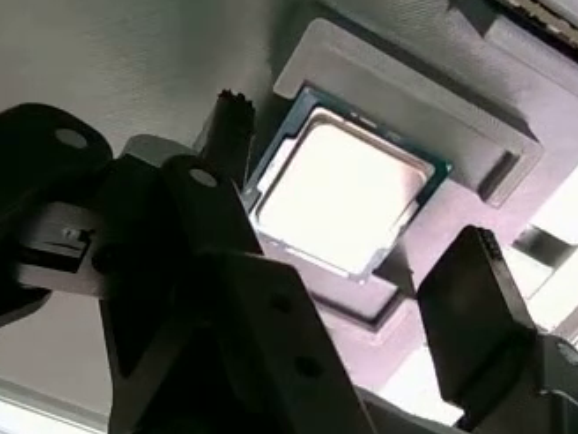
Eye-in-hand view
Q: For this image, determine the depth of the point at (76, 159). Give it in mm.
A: Roughly 102 mm
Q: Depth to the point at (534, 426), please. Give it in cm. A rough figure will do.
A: Roughly 10 cm
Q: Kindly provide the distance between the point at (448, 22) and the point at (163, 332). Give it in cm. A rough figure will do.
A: Roughly 9 cm
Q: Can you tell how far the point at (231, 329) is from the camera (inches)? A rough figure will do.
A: Roughly 3 in
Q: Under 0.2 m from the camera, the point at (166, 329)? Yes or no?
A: Yes
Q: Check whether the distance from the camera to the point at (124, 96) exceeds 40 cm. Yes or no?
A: No
